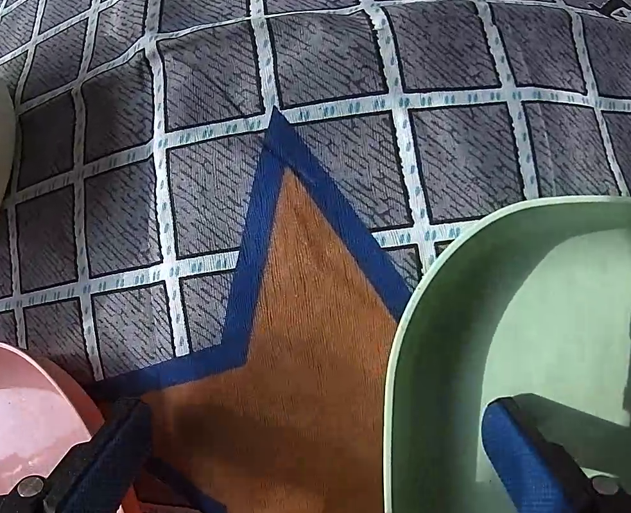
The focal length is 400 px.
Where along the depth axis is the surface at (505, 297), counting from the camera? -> The surface at (505, 297) sits about 110 mm away.
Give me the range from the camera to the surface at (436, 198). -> Depth: 117 mm.
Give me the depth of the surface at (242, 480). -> About 115 mm from the camera.
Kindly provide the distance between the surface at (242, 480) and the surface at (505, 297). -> Around 104 mm, point to point.
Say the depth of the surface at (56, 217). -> Around 127 mm.
